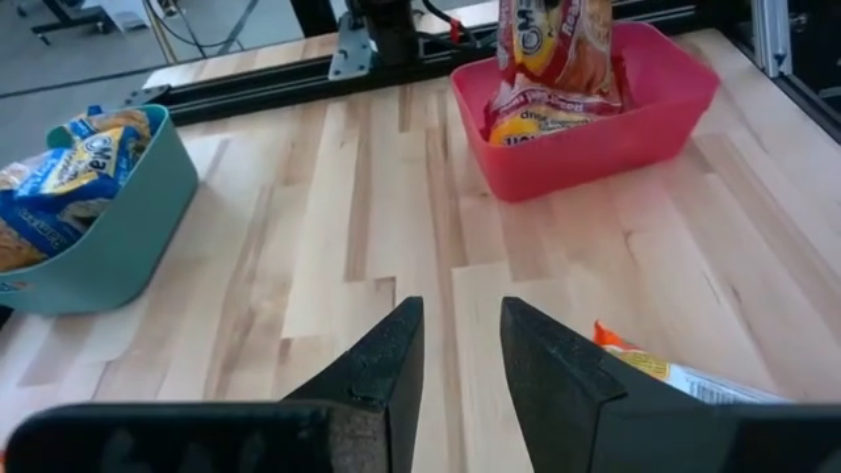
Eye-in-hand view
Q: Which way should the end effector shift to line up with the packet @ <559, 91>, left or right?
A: Right, judging by the image.
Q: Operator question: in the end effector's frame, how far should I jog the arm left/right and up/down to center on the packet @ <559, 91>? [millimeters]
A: The sideways and vertical offset from the gripper's axis to the packet @ <559, 91> is 98 mm to the right and 52 mm up.
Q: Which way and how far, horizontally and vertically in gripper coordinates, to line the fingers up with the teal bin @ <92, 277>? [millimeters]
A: The gripper should go 268 mm to the left and 83 mm down.
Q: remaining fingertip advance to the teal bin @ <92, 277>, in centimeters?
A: 19.9 cm more.
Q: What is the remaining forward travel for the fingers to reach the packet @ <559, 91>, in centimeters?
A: 26.6 cm from the fingertips.
